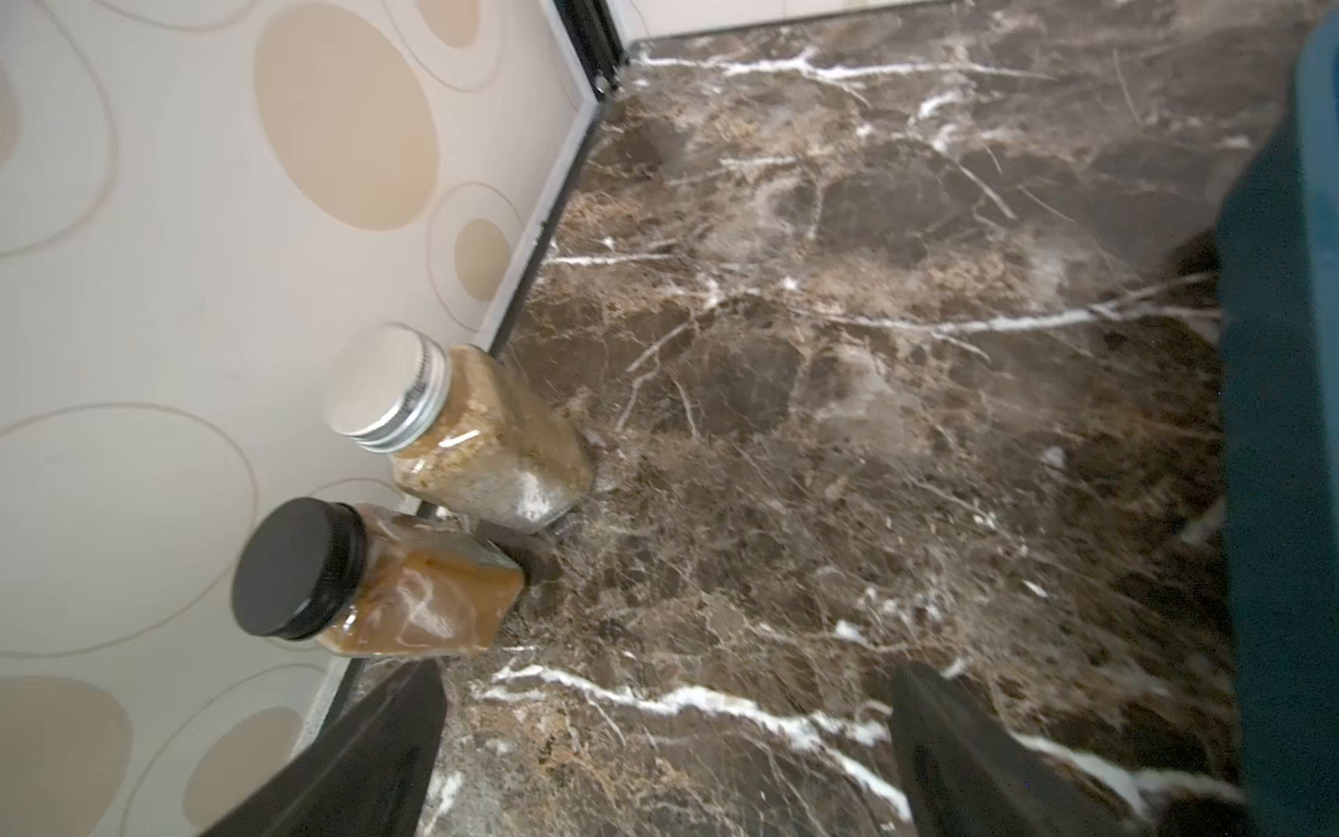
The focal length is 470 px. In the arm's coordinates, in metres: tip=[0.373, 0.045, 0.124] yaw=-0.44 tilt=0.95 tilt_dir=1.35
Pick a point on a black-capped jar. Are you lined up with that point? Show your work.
Black-capped jar: pixel (392, 580)
Spot straight below the gripper: (747, 668)
Error right in the image ≈ -0.116 m
Error up in the image ≈ 0.028 m
Image right, in the arm's axes = (cos(yaw), sin(yaw)) = (cos(-0.44), sin(-0.44)) = (0.905, -0.426)
Image up, in the arm's axes = (-sin(yaw), cos(yaw)) = (0.426, 0.905)
Move = error right · image right + error up · image up = -0.116 · (0.905, -0.426) + 0.028 · (0.426, 0.905) = (-0.093, 0.075) m
New position = tip + move = (0.373, 0.045) + (-0.093, 0.075) = (0.280, 0.120) m
Distance to move = √((-0.093)² + 0.075²) = 0.119 m
Lined up (within 0.02 m)? 0.119 ≥ 0.02, so no
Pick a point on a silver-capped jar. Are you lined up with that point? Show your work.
Silver-capped jar: pixel (471, 427)
Spot straight below the gripper: (747, 668)
Error right in the image ≈ -0.083 m
Error up in the image ≈ 0.077 m
Image right, in the arm's axes = (cos(yaw), sin(yaw)) = (cos(-0.44), sin(-0.44)) = (0.905, -0.426)
Image up, in the arm's axes = (-sin(yaw), cos(yaw)) = (0.426, 0.905)
Move = error right · image right + error up · image up = -0.083 · (0.905, -0.426) + 0.077 · (0.426, 0.905) = (-0.042, 0.105) m
New position = tip + move = (0.373, 0.045) + (-0.042, 0.105) = (0.331, 0.150) m
Distance to move = √((-0.042)² + 0.105²) = 0.113 m
Lined up (within 0.02 m)? 0.113 ≥ 0.02, so no
